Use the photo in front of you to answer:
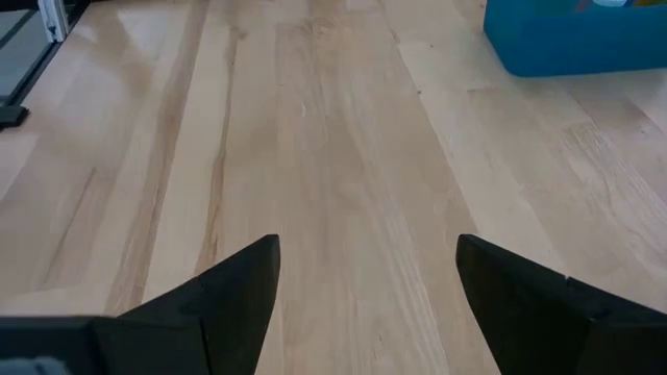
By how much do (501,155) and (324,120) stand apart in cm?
15.7

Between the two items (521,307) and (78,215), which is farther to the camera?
(78,215)

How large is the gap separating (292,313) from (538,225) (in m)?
0.181

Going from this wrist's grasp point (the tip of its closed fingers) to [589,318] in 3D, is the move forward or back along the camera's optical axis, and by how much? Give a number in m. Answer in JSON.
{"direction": "back", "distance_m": 0.052}

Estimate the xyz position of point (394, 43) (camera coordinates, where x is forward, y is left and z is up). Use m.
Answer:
(0.389, -0.069, 0.169)

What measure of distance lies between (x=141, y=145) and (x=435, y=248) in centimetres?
27.4

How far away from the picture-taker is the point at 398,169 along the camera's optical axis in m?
0.276

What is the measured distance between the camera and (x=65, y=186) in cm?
28.6

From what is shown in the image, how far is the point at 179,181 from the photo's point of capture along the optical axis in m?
0.282

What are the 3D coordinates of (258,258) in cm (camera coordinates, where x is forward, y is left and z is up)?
(8.6, 1.9, -1.8)

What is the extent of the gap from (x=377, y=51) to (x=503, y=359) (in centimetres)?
35.9

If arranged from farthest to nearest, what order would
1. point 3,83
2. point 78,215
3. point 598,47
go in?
point 3,83 > point 598,47 > point 78,215

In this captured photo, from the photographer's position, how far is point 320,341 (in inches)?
7.90

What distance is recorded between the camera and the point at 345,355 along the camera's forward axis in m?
0.195

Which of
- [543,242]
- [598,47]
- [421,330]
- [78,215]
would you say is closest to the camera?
[421,330]

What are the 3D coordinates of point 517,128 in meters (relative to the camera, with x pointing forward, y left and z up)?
(0.296, -0.161, 0.054)

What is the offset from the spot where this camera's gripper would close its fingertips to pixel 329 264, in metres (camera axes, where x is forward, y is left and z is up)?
(0.121, 0.014, -0.032)

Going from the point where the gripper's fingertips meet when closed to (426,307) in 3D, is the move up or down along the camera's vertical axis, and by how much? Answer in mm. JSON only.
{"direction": "down", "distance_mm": 55}

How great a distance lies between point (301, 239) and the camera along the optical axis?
243mm

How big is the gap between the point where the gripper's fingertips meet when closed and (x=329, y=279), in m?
0.122

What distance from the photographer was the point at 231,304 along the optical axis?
0.069 meters

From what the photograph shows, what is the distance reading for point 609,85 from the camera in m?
0.322

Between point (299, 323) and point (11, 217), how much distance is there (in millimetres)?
253

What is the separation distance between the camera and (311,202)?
262 millimetres

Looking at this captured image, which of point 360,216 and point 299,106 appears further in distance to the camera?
point 299,106

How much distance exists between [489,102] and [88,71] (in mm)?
447

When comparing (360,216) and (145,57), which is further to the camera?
(145,57)
